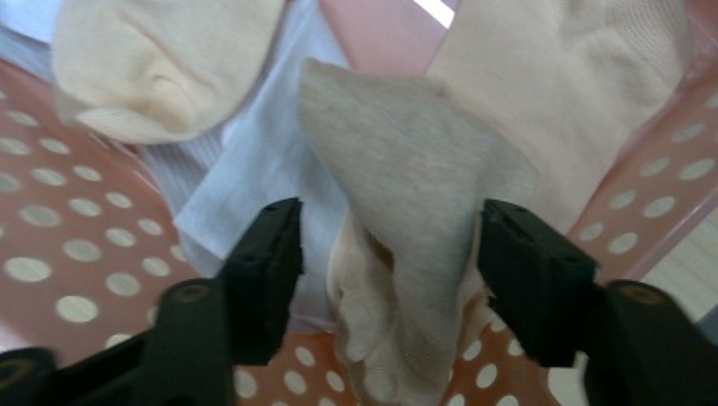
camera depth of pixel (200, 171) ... 147 mm
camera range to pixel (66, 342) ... 82 mm
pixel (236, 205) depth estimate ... 121 mm
